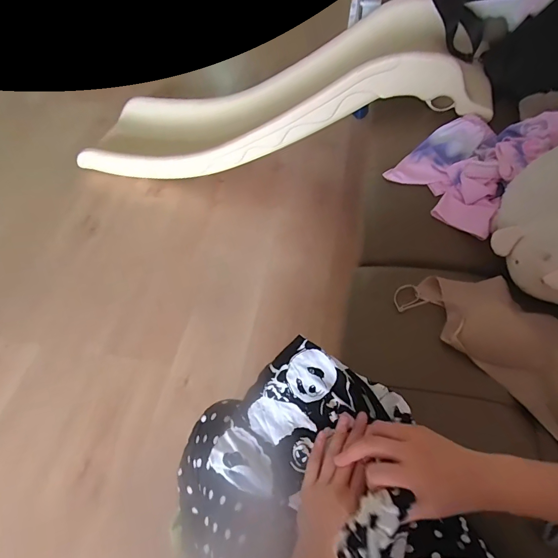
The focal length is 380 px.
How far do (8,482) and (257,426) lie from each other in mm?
764

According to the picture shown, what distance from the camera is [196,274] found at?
1.27m

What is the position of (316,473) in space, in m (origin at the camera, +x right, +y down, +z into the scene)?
(0.042, 0.216, 0.427)

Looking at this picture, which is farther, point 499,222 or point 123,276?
point 123,276

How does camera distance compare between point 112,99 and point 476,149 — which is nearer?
point 476,149

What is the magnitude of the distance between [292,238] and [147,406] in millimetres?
675

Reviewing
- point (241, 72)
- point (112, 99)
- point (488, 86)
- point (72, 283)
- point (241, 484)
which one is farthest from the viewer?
point (241, 72)

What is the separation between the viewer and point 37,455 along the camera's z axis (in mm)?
914

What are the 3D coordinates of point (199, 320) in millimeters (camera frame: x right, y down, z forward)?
(-243, 127, 1171)

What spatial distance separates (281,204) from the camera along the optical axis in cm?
132.4

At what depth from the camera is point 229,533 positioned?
1.461ft

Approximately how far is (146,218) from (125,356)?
508mm

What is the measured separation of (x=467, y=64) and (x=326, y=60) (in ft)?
1.41

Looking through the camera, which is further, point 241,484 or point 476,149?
point 476,149

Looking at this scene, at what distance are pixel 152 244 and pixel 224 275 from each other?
0.878 feet

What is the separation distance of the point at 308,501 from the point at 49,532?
0.69 metres

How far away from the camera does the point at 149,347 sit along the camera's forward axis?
110.2 centimetres

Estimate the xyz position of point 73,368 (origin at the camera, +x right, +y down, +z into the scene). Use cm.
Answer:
(-56.3, 24.3, 105.2)

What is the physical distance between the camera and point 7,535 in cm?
80.0

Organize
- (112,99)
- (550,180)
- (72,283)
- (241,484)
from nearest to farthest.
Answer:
1. (241,484)
2. (550,180)
3. (72,283)
4. (112,99)

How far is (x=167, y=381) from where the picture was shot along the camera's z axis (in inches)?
40.20

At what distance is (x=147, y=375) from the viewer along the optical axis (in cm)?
104.0

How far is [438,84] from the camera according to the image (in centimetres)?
89.8
